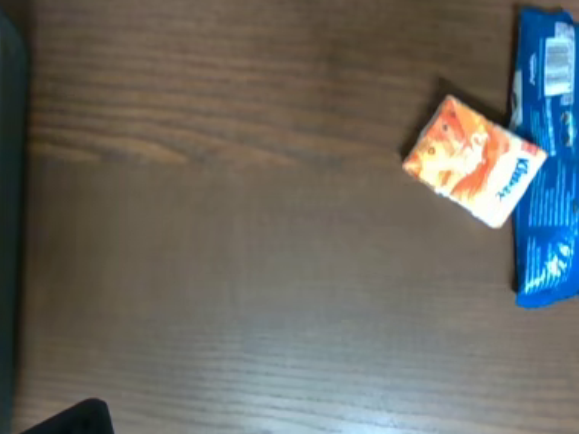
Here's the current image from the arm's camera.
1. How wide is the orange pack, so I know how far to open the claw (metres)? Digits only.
0.072
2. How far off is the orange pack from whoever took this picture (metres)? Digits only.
0.304
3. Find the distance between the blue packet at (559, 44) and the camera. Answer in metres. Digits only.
0.298
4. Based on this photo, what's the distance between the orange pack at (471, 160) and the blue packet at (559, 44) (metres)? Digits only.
0.087
